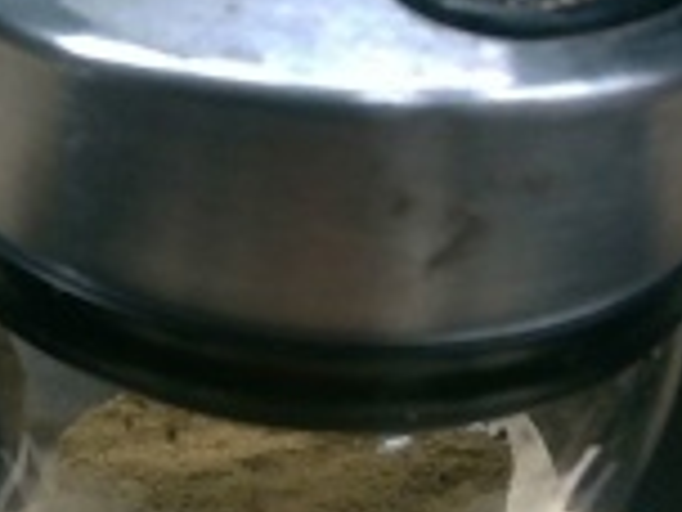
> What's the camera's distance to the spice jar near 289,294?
Looks like 2.1 inches.
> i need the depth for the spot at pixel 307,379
Approximately 2.3 inches.
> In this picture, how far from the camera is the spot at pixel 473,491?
It's roughly 2.6 inches from the lens.
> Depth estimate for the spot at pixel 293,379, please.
Estimated at 2.3 inches.
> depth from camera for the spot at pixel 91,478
That's 2.5 inches.
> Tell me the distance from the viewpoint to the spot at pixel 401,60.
About 1.9 inches from the camera.
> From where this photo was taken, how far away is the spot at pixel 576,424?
About 2.7 inches.
